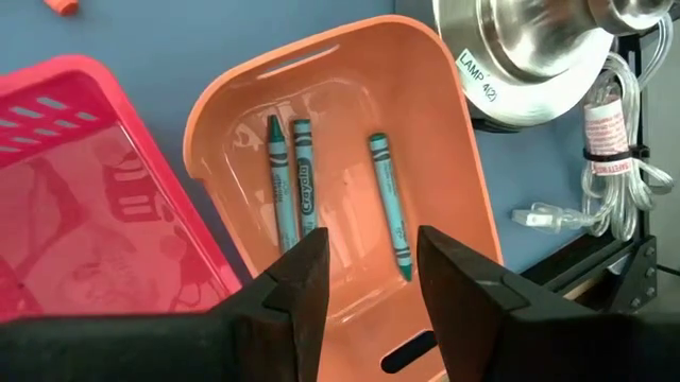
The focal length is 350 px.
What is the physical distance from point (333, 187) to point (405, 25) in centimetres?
8.9

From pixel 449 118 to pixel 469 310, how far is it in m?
0.09

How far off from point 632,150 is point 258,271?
24.2cm

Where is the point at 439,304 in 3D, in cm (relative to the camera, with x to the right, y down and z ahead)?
(2.5, 2.8, 8.7)

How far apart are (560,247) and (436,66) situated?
211 mm

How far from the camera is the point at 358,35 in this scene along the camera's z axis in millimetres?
121

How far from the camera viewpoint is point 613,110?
205 mm

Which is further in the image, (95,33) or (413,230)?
(413,230)

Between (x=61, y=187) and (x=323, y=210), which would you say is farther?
(x=323, y=210)

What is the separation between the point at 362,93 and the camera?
17.9 centimetres

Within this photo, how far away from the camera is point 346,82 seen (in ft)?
0.57

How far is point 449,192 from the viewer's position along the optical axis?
0.549 ft

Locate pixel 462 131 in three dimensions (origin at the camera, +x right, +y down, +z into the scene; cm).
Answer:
(5.1, -2.5, 14.3)

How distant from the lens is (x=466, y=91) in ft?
0.55

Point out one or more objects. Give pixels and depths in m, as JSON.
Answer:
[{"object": "pink tray", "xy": [96, 202], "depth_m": 0.148}, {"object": "orange tray", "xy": [426, 126], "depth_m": 0.159}]

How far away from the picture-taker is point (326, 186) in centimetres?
18.4

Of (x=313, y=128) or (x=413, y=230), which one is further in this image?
(x=413, y=230)

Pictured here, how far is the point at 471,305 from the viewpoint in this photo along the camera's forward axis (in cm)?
7.0
